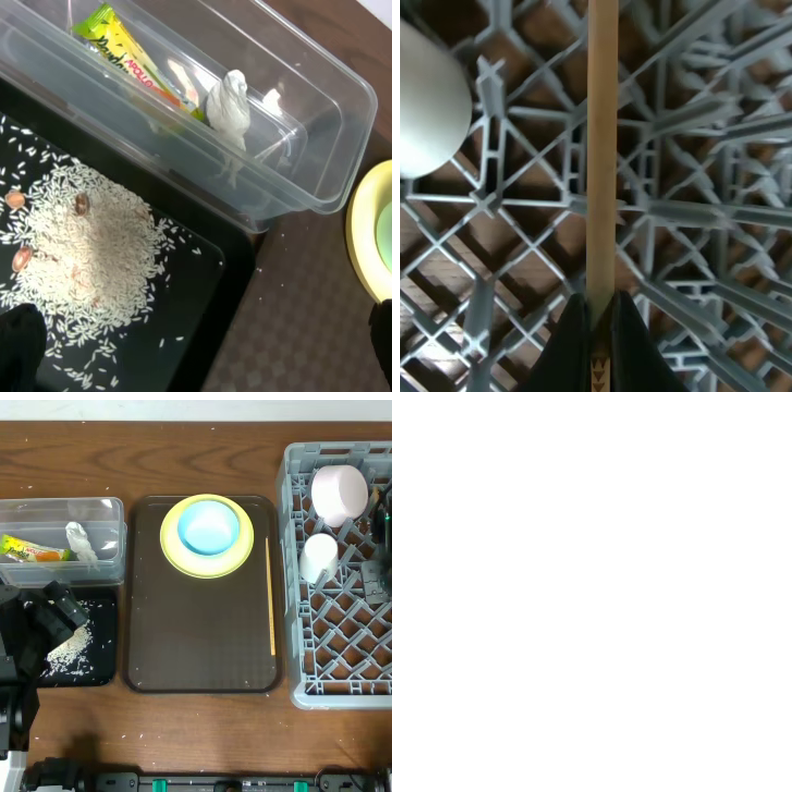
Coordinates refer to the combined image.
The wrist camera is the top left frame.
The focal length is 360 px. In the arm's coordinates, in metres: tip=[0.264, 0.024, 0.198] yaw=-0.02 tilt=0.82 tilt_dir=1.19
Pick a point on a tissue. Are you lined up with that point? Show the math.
Tissue: pixel (228, 103)
Going straight down, the gripper lands at: (110, 312)
Gap right in the picture ~ 0.089 m
Gap up in the picture ~ 0.191 m
Picture right, in the arm's axes = (cos(yaw), sin(yaw)) = (cos(-0.02), sin(-0.02)) = (1.000, -0.020)
Picture up, in the arm's axes = (-sin(yaw), cos(yaw)) = (0.020, 1.000)
Move = gap right * picture right + gap up * picture up = 0.089 * (1.000, -0.020) + 0.191 * (0.020, 1.000) = (0.093, 0.189) m
New position = tip + move = (0.264, 0.024) + (0.093, 0.189) = (0.357, 0.213) m
Length of the move = sqrt(0.093**2 + 0.189**2) = 0.211 m
Lined up (within 0.02 m)? 0.211 >= 0.02, so no
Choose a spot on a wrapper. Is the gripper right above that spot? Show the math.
Wrapper: pixel (121, 49)
Going straight down, the gripper lands at: (110, 312)
Gap right in the picture ~ -0.013 m (as if seen from straight overhead; perspective puts the point's pixel right of the landing spot)
Gap up in the picture ~ 0.238 m
Picture right, in the arm's axes = (cos(yaw), sin(yaw)) = (cos(-0.02), sin(-0.02)) = (1.000, -0.020)
Picture up, in the arm's axes = (-sin(yaw), cos(yaw)) = (0.020, 1.000)
Move = gap right * picture right + gap up * picture up = -0.013 * (1.000, -0.020) + 0.238 * (0.020, 1.000) = (-0.008, 0.238) m
New position = tip + move = (0.264, 0.024) + (-0.008, 0.238) = (0.256, 0.262) m
Length of the move = sqrt((-0.008)**2 + 0.238**2) = 0.238 m
Lined up (within 0.02 m)? 0.238 >= 0.02, so no
